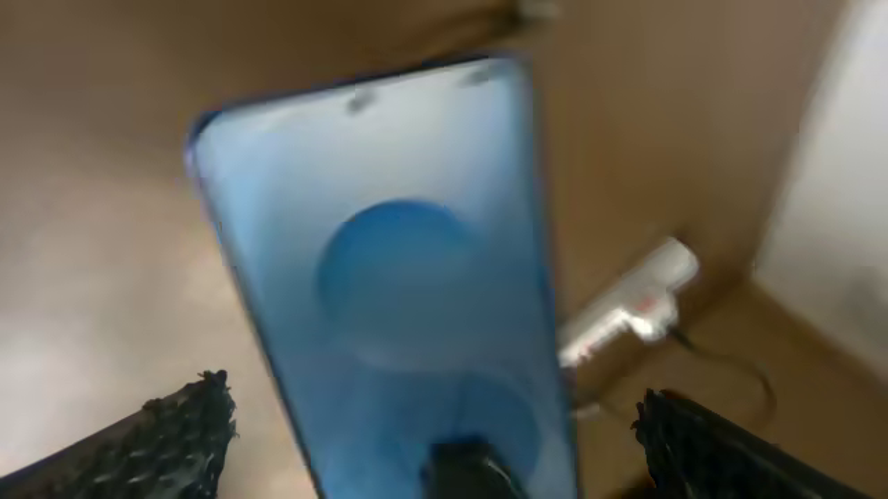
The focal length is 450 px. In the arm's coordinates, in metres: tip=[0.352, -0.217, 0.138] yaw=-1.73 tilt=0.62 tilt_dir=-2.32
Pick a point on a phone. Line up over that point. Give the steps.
Phone: at (365, 175)
Spot straight below the gripper: (378, 309)
Gap right in the image: about 0.006 m, after correcting for the viewing angle (in raw pixels, the point is left of the landing spot)
Gap up in the image: about 0.031 m
Image right, in the arm's axes = (cos(yaw), sin(yaw)) = (cos(-1.73), sin(-1.73)) = (-0.159, -0.987)
Image up, in the arm's axes = (-sin(yaw), cos(yaw)) = (0.987, -0.159)
Move = gap right * image right + gap up * image up = 0.006 * (-0.159, -0.987) + 0.031 * (0.987, -0.159) = (0.030, -0.011) m
Target = tip + move = (0.352, -0.217) + (0.030, -0.011) = (0.382, -0.228) m
Length of the move = sqrt(0.030^2 + (-0.011)^2) = 0.032 m
Lined up to begin with (within 0.02 m)? 0.032 >= 0.02, so no
